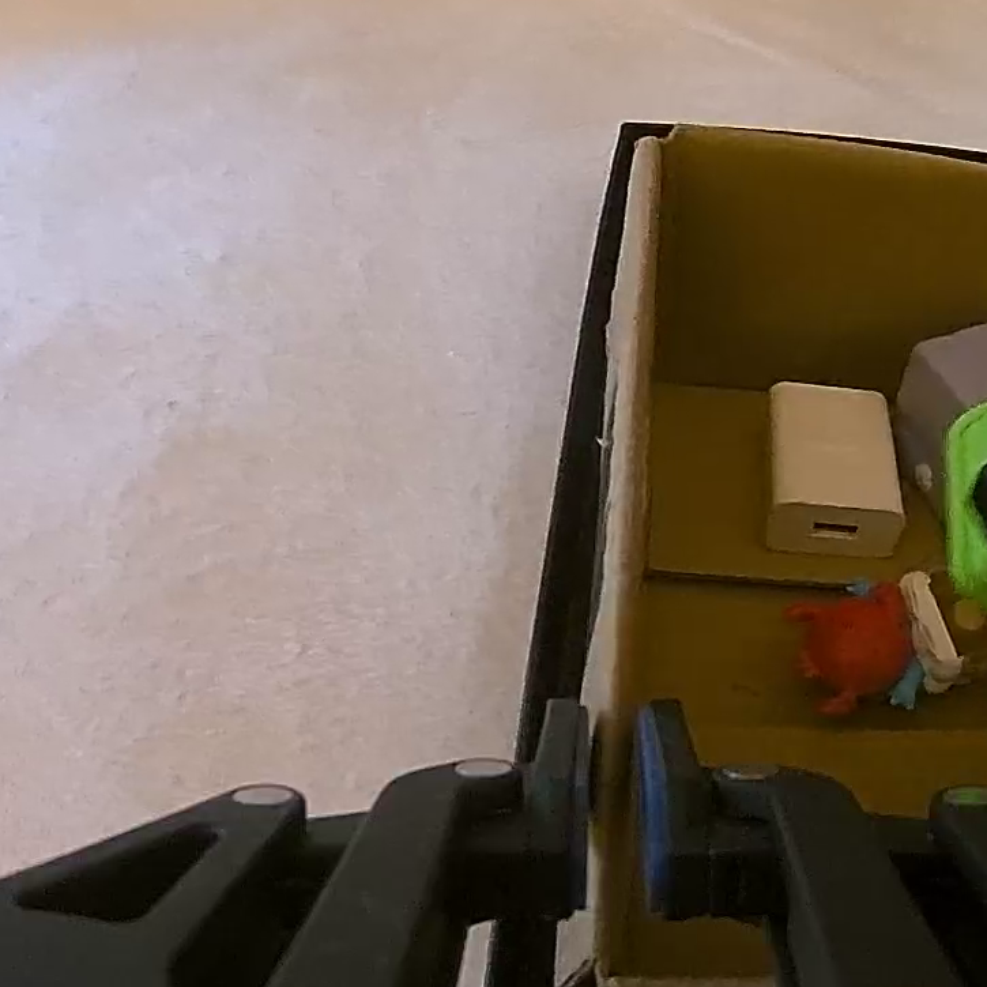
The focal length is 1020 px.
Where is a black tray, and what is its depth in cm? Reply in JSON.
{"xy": [558, 553], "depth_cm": 27.8}
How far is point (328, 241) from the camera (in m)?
0.373
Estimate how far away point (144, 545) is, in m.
0.301
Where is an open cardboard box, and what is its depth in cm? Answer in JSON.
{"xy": [848, 253], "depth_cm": 27.8}
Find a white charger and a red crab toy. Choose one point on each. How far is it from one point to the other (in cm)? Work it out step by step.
White charger: at (835, 471), depth ≈ 27.8 cm
Red crab toy: at (848, 648), depth ≈ 25.3 cm
Gap across the image ≈ 4.6 cm
Depth gap = 27.8 - 25.3 = 2.5 cm
Distance = √(gap across the image² + depth gap²) = √(4.6² + 2.5²) = 5.2 cm
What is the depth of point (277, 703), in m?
0.274
